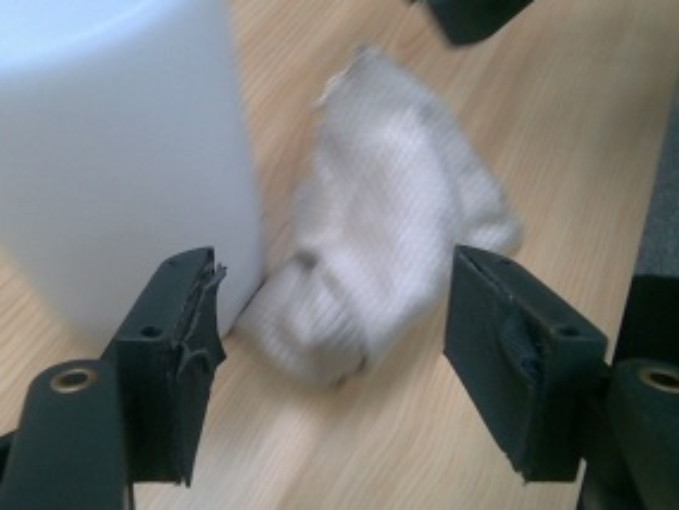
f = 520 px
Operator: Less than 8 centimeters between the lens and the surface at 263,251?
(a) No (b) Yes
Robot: a
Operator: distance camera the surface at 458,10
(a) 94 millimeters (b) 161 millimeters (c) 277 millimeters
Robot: b
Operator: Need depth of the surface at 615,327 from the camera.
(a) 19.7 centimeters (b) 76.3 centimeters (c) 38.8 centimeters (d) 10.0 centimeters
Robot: a
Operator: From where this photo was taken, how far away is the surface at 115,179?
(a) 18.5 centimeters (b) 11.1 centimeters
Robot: b
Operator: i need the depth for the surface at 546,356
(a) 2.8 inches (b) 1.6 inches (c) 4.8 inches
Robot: a
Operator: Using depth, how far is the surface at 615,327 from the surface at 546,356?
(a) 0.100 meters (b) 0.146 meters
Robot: b
